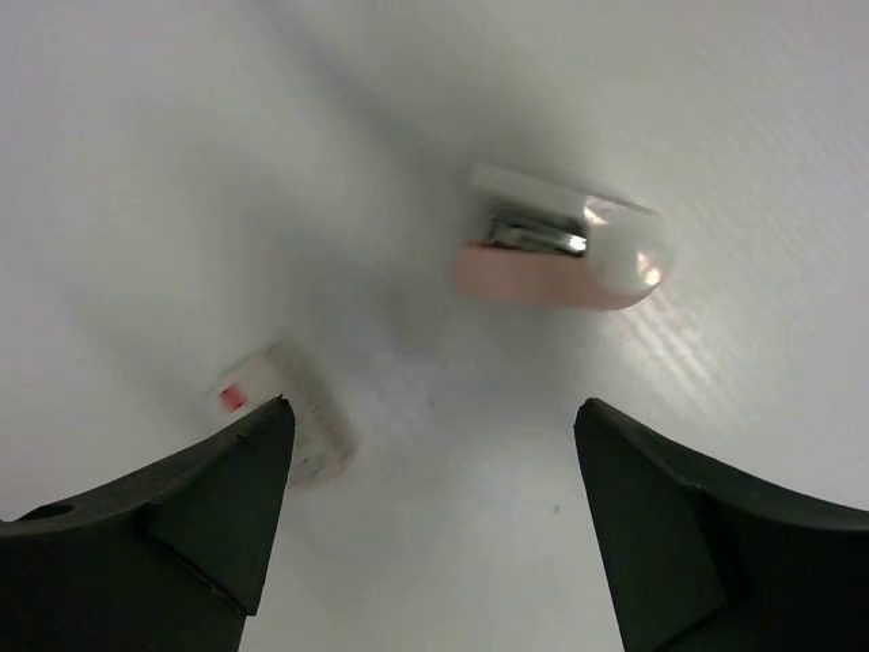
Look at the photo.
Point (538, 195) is 1.8cm above the table.
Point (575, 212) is 2.4cm above the table.
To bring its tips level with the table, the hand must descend 5.3cm.
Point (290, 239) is 0.0cm above the table.
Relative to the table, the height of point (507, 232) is 1.9cm.
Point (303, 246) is 0.0cm above the table.
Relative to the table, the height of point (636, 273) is 2.5cm.
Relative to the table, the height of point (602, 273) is 2.4cm.
